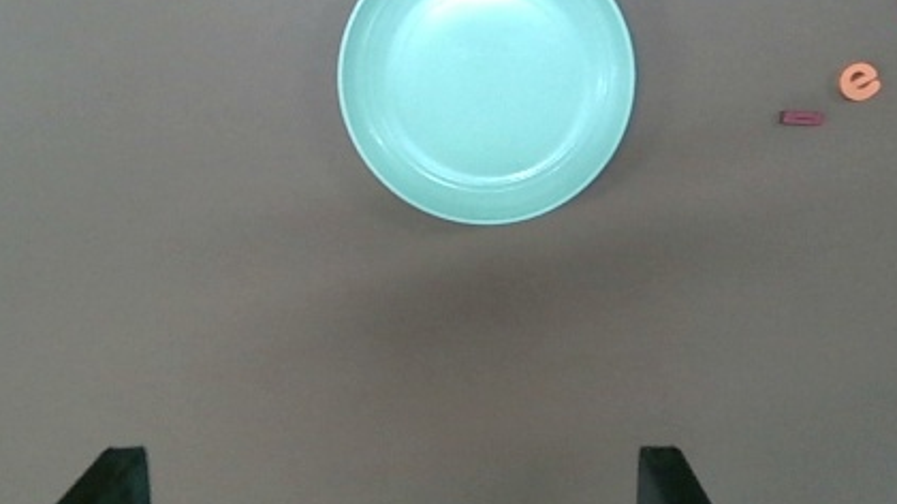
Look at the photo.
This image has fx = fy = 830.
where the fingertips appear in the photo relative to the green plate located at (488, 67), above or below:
below
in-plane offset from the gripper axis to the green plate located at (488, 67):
36 millimeters to the right, 85 millimeters up
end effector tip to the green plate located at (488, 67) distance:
422 millimeters
